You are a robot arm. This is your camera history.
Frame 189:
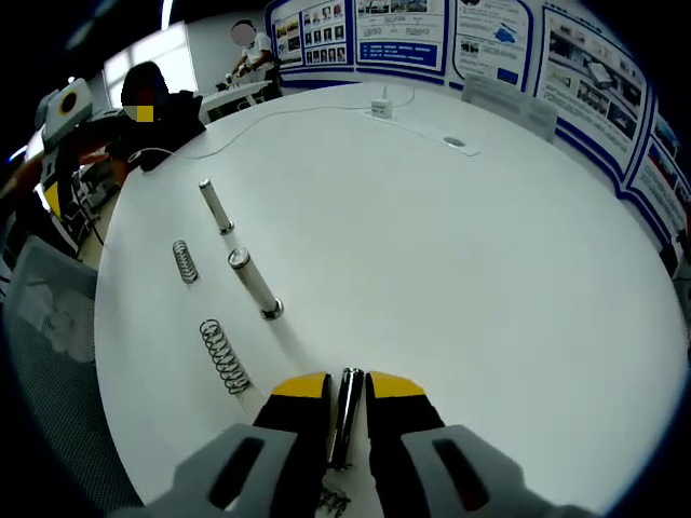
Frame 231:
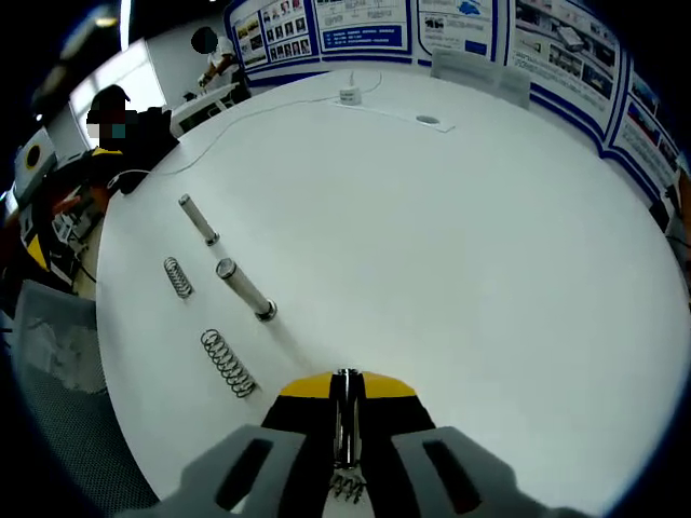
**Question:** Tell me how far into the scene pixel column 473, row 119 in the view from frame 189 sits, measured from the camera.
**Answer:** roughly 465 millimetres

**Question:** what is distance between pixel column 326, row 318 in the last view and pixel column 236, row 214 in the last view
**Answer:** roughly 154 millimetres

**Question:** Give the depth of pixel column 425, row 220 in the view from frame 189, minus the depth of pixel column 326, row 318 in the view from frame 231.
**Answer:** 51 millimetres

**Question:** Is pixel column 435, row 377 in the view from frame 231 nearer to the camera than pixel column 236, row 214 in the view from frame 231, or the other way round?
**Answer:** pixel column 435, row 377 in the view from frame 231

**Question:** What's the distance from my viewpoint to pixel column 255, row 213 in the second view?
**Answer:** roughly 212 millimetres

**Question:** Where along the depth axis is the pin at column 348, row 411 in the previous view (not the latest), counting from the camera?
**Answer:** roughly 102 millimetres

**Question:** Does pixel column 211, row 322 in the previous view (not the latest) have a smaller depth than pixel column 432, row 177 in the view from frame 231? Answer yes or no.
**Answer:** yes

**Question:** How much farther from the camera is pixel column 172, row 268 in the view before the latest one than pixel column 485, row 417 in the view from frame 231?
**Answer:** 75 millimetres

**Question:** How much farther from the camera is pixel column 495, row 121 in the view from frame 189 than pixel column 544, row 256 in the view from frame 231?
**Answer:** 343 millimetres

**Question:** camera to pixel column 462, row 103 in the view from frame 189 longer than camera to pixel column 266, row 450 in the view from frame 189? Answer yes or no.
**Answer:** yes

